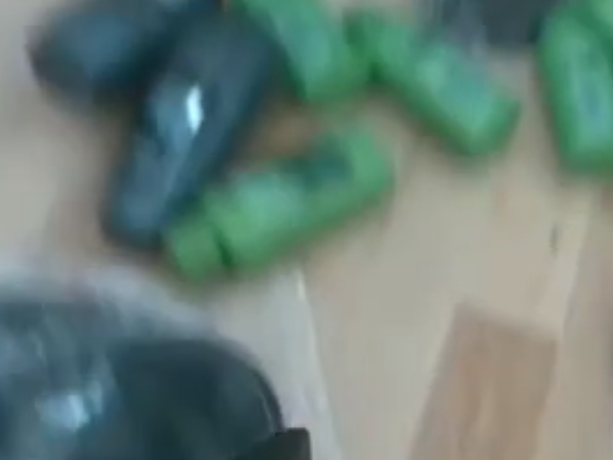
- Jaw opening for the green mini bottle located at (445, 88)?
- 38mm
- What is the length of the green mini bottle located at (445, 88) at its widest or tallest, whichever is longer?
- 96mm
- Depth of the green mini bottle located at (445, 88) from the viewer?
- 347mm
